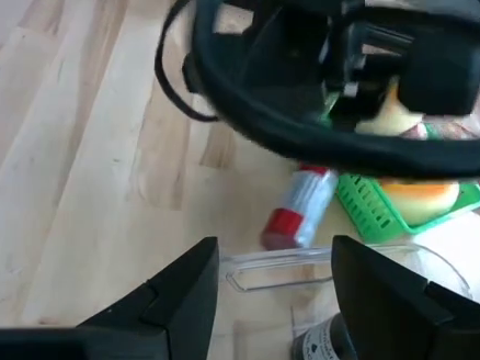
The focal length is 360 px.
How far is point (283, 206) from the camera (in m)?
0.25
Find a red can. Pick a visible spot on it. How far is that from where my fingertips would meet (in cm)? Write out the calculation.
Where the fingertips would meet: at (283, 255), depth ≈ 10.9 cm
Red can: at (296, 217), depth ≈ 24.1 cm
Ahead = object depth − fingertip depth = 24.1 − 10.9 = 13.2 cm
Right of the fingertips ≈ 2.1 cm
Down from the fingertips ≈ -0.3 cm
Straight-line distance = √(ahead² + right² + down²) = √(13.2² + 2.1² + (-0.3)²) = 13.4 cm
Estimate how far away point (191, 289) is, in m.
0.07
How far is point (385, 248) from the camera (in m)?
0.32
